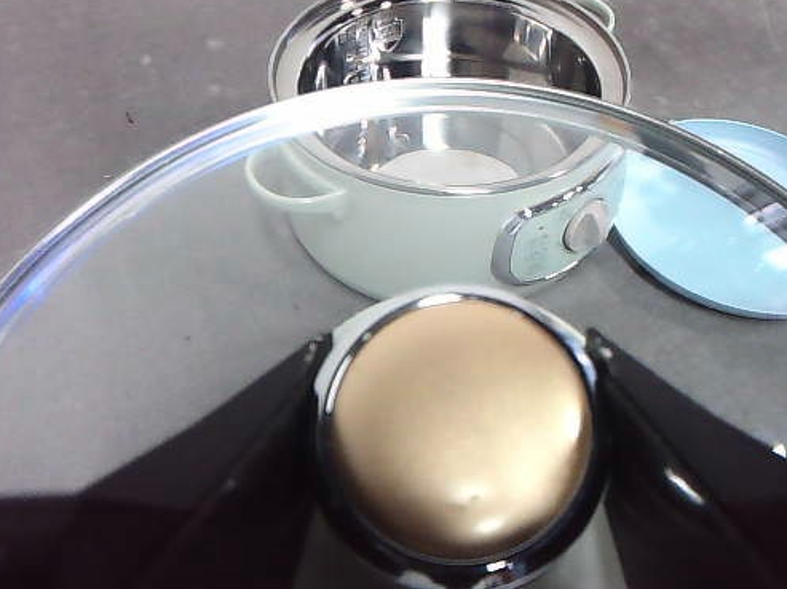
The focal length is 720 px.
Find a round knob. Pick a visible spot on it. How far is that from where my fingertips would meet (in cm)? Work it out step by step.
Where the fingertips would meet: at (457, 354), depth ≈ 13.3 cm
Round knob: at (589, 227), depth ≈ 44.3 cm
Forward = object depth − fingertip depth = 44.3 − 13.3 = 31.0 cm
Right of the fingertips ≈ 8.1 cm
Down from the fingertips ≈ -1.5 cm
Total distance = √(forward² + right² + down²) = √(31.0² + 8.1² + (-1.5)²) = 32.1 cm
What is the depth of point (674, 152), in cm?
18.0
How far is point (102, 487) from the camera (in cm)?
8.1
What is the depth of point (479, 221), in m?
0.407
